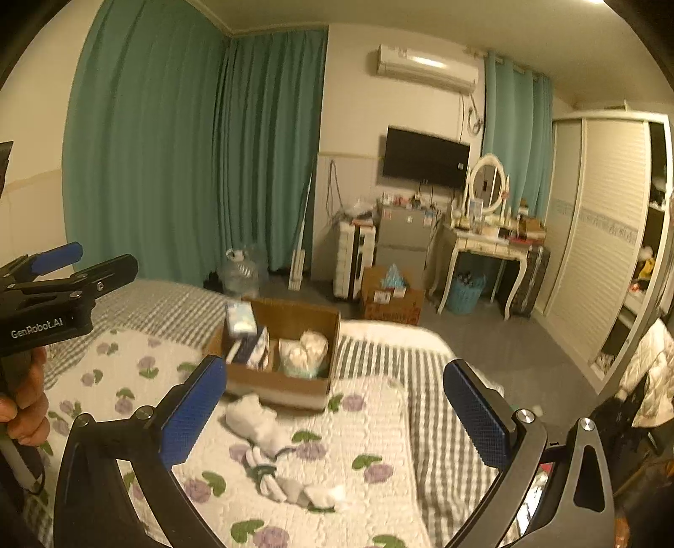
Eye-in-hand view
The image puts the cardboard box seen at (274, 380) at a depth of 1.3 ft.
Relative to the camera, the floral quilt seen at (358, 443) sits at a depth of 1.2 ft.
The segment joining the floral quilt seen at (358, 443) and the tissue pack seen at (240, 318) has a length of 1.0 ft.
Seen from the camera, the tissue pack seen at (240, 318) lies at a depth of 1.5 ft.
Along the camera's viewing axis, the spot at pixel (268, 208) is 7.3 ft out.
